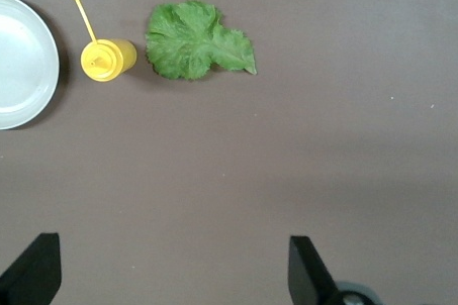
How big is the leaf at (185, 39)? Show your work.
Physical size ≈ 14.3 cm
Edges: (146, 44), (244, 34)
Size in the image = √((244 - 146)² + (44 - 34)²) = 99 px
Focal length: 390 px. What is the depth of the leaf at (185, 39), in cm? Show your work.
Depth = focal length × physical size / size in the image = 390 × 14.3 / 99 = 56.3 cm
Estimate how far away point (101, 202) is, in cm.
61.5
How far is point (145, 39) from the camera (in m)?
0.577
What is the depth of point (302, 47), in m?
0.581
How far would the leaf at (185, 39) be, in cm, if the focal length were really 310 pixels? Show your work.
Depth = focal length × physical size / size in the image = 310 × 14.3 / 99 = 44.8 cm
